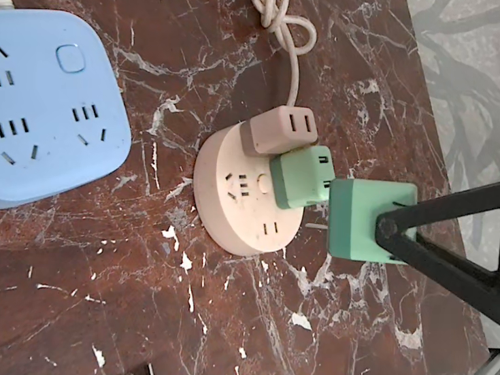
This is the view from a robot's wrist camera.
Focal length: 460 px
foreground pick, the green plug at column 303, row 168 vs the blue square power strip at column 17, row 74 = The blue square power strip.
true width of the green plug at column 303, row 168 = 0.049 m.
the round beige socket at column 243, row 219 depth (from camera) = 0.345 m.
